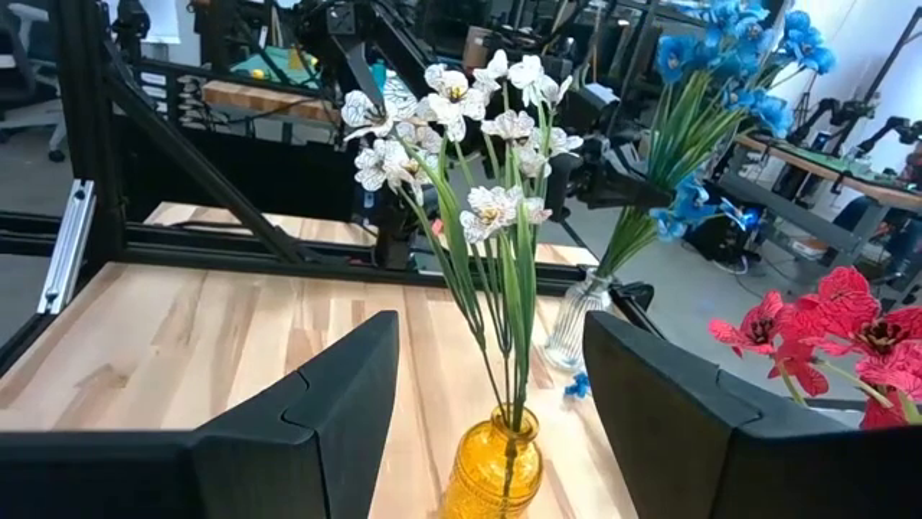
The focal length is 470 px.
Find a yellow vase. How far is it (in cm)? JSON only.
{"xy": [484, 496], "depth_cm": 32.0}
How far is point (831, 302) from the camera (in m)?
0.160
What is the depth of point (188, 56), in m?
1.612
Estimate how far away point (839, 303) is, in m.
0.157
